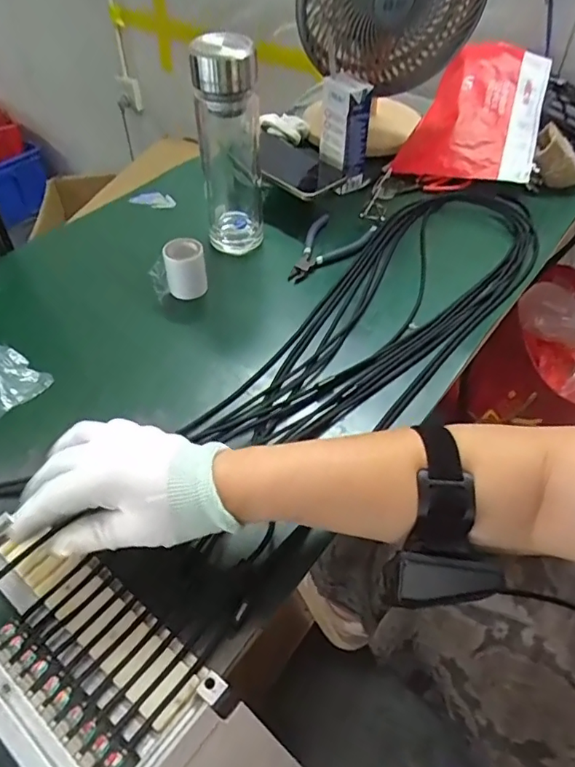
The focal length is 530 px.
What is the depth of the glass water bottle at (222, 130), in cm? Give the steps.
Edge pixels: (222, 31), (232, 255)
Real size ~ 24.6 cm
Apparent size = sqrt((232 - 222)**2 + (255 - 31)**2) = 224 px
Distance = focal length * real size / apparent size = 530 * 24.6 / 224 = 58.2 cm
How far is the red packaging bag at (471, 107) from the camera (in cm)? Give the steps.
Edge pixels: (392, 161), (533, 160)
Real size ~ 20.5 cm
Apparent size = sqrt((533 - 392)**2 + (161 - 160)**2) = 141 px
Distance = focal length * real size / apparent size = 530 * 20.5 / 141 = 77.1 cm
